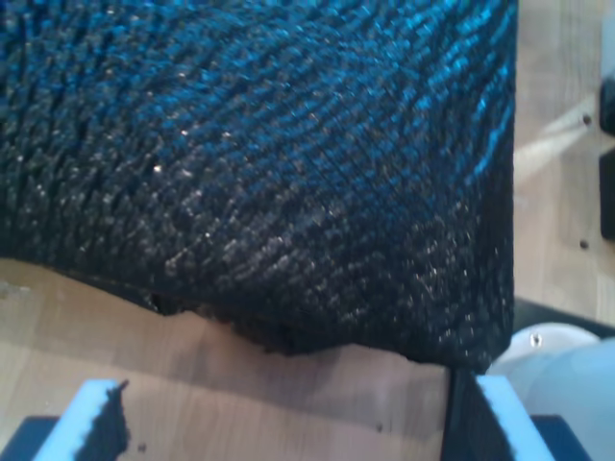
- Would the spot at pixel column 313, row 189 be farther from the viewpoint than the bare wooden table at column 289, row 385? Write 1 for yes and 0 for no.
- 0
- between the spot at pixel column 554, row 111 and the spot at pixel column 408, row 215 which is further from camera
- the spot at pixel column 554, row 111
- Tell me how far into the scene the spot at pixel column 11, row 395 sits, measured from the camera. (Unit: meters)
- about 0.297 meters
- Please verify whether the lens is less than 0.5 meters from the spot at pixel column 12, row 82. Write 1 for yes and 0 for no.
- 1
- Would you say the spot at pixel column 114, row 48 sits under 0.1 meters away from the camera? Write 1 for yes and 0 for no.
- 0
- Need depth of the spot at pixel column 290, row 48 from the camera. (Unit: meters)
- about 0.292 meters
